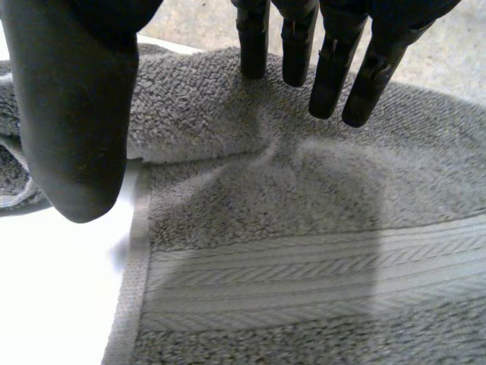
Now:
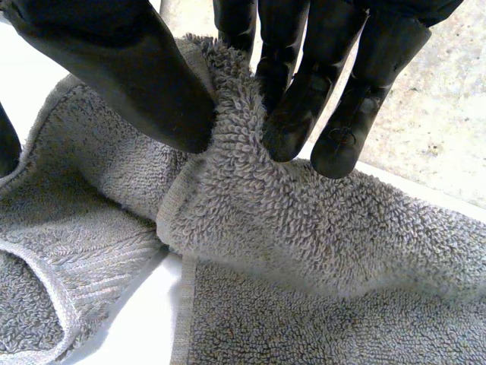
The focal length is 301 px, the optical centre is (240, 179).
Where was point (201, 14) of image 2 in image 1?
out of view
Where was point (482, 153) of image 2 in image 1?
[426, 52]
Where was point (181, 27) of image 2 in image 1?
out of view
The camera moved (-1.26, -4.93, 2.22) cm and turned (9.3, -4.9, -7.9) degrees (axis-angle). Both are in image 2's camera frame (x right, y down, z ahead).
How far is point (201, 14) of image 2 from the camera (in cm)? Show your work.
In image 1: out of view, so can't triangulate
Depth by eye: about 79.8 cm
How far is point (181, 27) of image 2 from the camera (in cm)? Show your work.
In image 1: out of view, so can't triangulate
Depth by eye: about 84.3 cm
